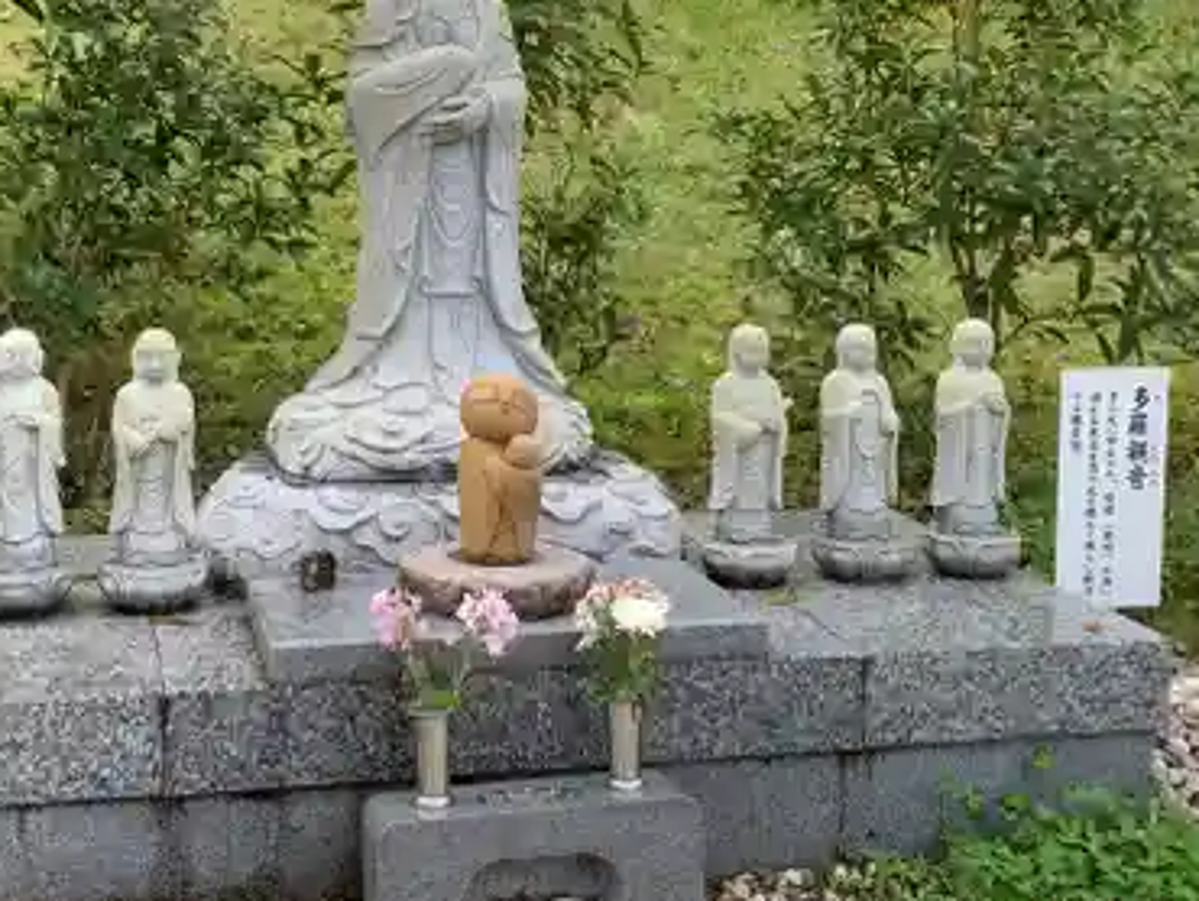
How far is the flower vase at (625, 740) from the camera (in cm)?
377.7
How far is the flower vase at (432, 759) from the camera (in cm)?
371.3
